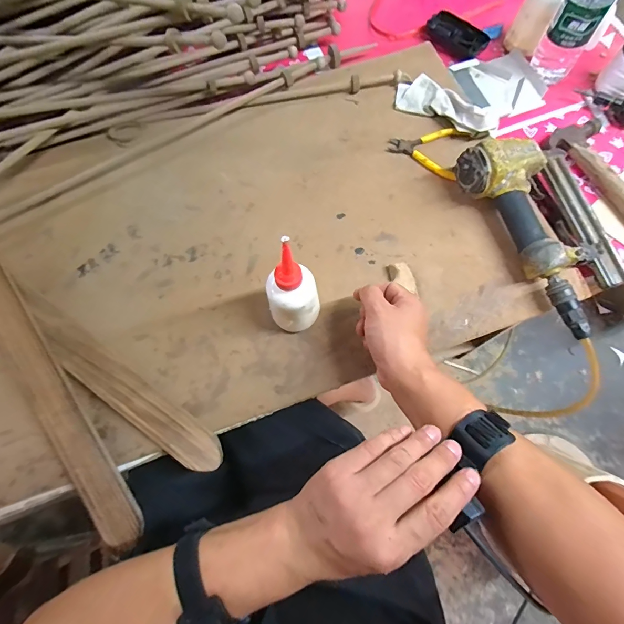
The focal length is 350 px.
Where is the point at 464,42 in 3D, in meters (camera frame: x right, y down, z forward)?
(0.258, -0.457, 0.599)

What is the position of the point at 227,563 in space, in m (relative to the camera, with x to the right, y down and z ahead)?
(-0.067, 0.200, 0.279)

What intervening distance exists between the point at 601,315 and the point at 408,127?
0.96m

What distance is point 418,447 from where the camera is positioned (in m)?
0.28

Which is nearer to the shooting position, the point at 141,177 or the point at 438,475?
the point at 438,475

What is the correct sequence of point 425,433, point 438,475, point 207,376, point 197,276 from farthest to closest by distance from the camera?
point 197,276 > point 207,376 > point 425,433 > point 438,475

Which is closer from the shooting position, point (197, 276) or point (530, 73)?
point (197, 276)

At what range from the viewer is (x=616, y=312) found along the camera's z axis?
42.52 inches

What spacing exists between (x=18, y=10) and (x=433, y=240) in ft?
2.36

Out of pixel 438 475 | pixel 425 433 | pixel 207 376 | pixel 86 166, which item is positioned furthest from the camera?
pixel 86 166

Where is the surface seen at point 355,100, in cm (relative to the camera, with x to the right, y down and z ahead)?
(7.1, -34.8, 57.8)

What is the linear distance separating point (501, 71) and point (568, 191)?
25.7cm

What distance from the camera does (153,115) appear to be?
0.57m

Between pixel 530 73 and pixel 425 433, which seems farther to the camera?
pixel 530 73

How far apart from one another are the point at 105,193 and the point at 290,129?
306mm

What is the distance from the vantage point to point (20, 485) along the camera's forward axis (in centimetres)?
41.0

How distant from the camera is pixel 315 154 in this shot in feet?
1.82

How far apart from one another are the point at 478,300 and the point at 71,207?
0.61m

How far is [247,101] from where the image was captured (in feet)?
1.89

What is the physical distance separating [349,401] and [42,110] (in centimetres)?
72.3

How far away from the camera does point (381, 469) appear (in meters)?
0.27

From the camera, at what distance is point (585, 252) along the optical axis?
45.7 centimetres

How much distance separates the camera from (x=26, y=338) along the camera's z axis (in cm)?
43.0
